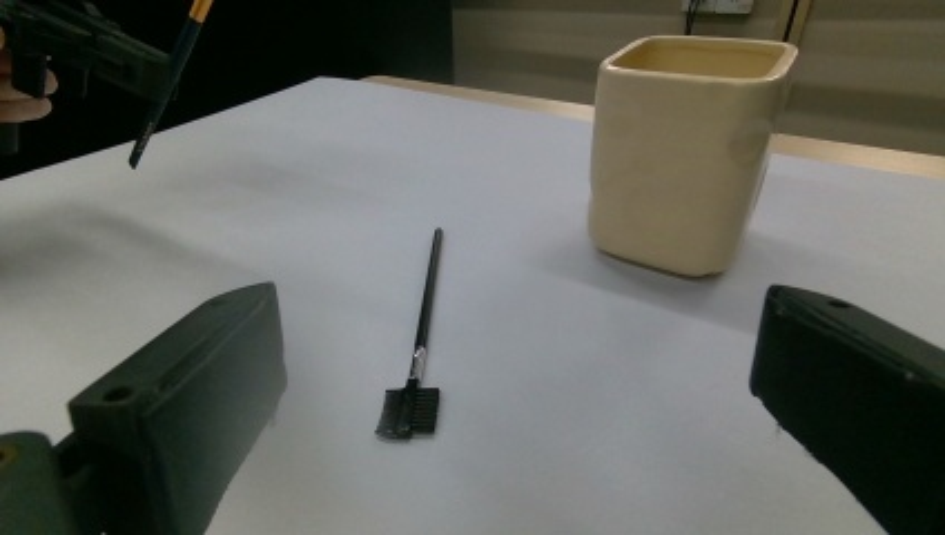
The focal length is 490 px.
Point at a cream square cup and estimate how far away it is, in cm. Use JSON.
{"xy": [689, 96], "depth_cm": 21.5}
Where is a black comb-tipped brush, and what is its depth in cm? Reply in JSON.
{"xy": [411, 404], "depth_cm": 21.5}
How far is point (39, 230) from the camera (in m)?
0.38
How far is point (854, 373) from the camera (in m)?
0.07
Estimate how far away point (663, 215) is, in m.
0.25
